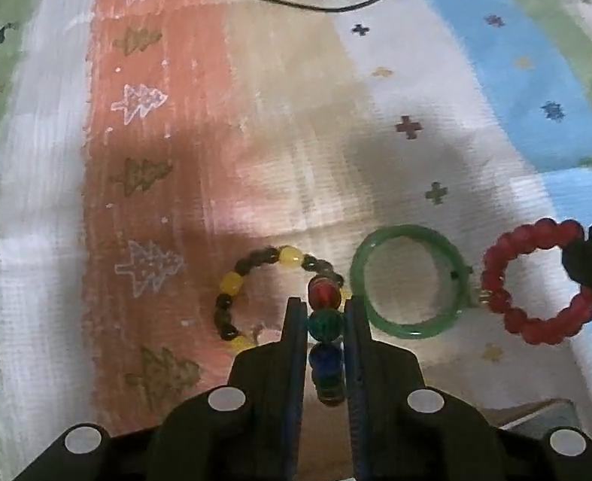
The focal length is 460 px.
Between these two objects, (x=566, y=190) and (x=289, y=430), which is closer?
(x=289, y=430)

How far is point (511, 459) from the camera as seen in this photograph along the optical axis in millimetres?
67

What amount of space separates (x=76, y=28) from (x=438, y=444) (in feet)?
1.360

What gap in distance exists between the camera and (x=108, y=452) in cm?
6.7

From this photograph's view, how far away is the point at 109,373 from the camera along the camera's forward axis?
23.6 centimetres

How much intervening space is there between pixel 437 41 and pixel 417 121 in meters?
0.103

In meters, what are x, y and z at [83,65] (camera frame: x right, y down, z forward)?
(-0.174, -0.137, 0.328)

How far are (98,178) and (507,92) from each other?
1.075ft

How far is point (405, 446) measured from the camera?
0.072 metres

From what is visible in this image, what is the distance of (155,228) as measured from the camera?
27.8 centimetres

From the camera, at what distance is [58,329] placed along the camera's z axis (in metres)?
0.243

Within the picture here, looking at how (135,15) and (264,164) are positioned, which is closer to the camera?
(264,164)

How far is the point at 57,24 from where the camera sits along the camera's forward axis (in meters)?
0.346

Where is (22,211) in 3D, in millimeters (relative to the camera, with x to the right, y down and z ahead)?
(-182, -15, 269)

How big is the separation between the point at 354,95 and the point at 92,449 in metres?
0.314

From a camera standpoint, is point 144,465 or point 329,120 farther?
point 329,120

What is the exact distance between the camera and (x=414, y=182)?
30.4 centimetres
